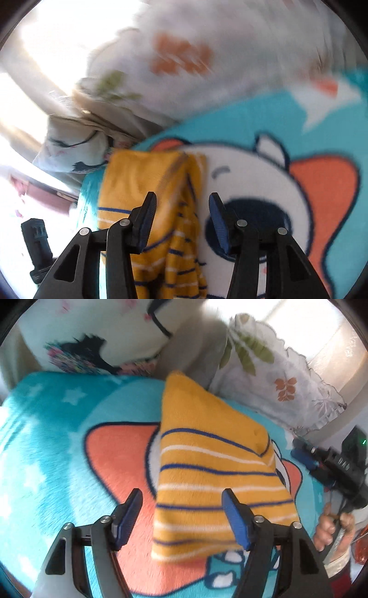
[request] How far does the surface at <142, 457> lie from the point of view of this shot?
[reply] 21.0 centimetres
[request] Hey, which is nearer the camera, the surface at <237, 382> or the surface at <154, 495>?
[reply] The surface at <154, 495>
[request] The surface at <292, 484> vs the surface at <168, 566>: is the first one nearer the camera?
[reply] No
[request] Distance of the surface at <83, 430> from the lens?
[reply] 19.1 centimetres
